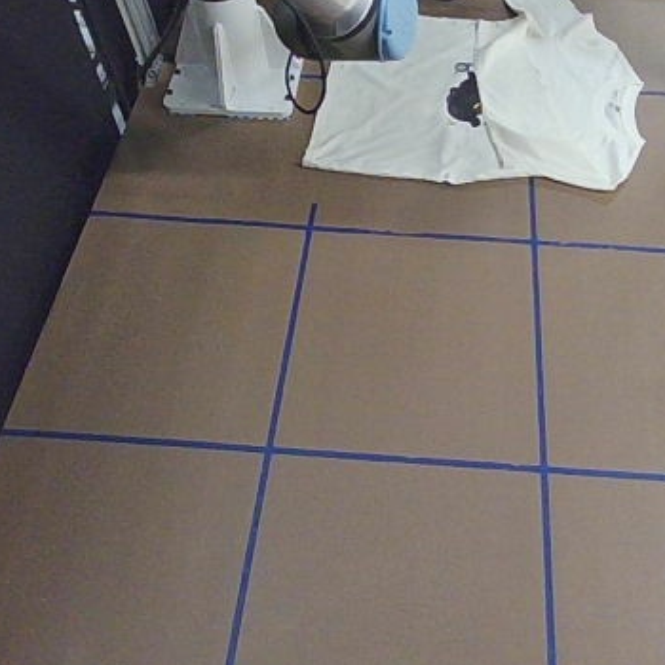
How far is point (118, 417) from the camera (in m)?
1.050
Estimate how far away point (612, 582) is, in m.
0.920
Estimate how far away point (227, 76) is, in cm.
138.5
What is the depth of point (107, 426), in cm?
104.0
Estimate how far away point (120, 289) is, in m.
1.180
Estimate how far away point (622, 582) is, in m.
0.920
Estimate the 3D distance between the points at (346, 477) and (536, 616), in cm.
30.7
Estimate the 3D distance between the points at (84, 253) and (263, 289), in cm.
32.7
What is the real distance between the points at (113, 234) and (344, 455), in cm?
58.1
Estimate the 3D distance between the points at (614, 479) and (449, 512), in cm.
24.1
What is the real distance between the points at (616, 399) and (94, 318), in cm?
84.2
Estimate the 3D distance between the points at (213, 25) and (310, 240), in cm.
45.3
